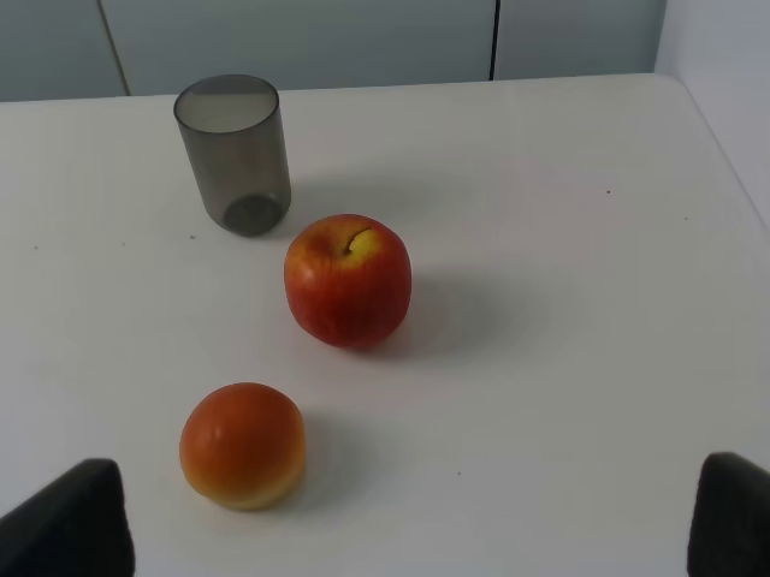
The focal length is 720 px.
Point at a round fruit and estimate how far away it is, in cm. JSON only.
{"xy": [242, 444], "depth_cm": 36.2}
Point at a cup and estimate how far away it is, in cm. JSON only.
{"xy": [235, 149], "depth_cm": 46.7}
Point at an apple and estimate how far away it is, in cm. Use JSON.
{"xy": [347, 280], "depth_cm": 41.0}
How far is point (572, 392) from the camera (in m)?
0.433
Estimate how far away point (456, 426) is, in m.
0.420
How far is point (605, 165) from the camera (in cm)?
57.3
